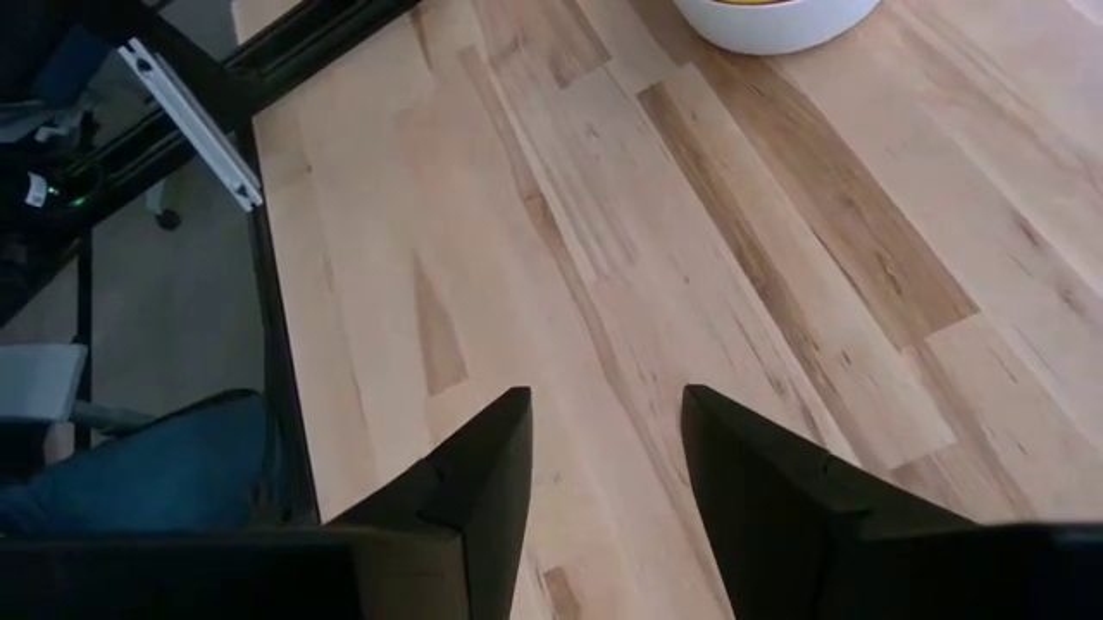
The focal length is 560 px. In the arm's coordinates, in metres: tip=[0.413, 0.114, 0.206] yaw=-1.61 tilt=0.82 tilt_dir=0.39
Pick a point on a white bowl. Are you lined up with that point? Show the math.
White bowl: at (783, 26)
Spot straight below the gripper: (752, 484)
Offset right in the picture ≈ 0.051 m
Offset up in the picture ≈ 0.253 m
Picture right, in the arm's axes = (cos(yaw), sin(yaw)) = (cos(-1.61), sin(-1.61)) = (-0.039, -0.999)
Picture up, in the arm's axes = (-sin(yaw), cos(yaw)) = (0.999, -0.039)
Move = offset right × picture right + offset up × picture up = 0.051 × (-0.039, -0.999) + 0.253 × (0.999, -0.039) = (0.251, -0.061) m
Goal = tip + move = (0.413, 0.114) + (0.251, -0.061) = (0.664, 0.053) m
Distance to move = √(0.251² + (-0.061)²) = 0.258 m
Lined up (within 0.02 m)? 0.258 ≥ 0.02, so no
